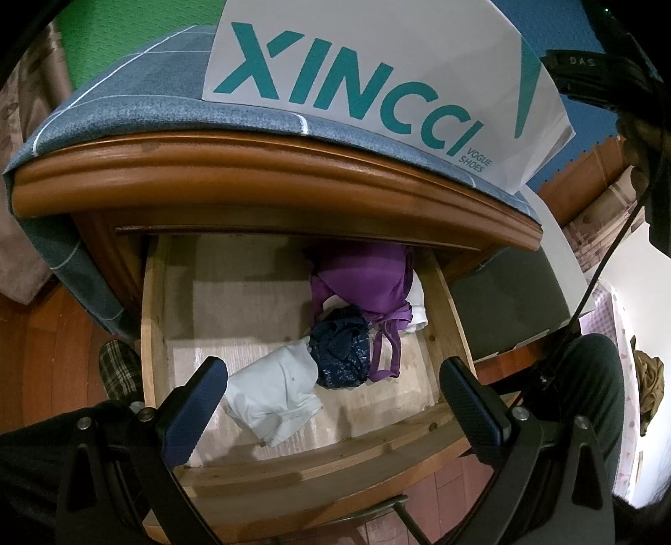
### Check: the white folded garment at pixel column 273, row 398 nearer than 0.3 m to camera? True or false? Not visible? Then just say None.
true

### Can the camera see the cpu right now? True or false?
false

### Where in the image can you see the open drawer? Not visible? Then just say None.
column 153, row 319

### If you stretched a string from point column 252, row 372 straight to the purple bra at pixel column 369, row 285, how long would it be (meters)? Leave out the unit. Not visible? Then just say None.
0.158

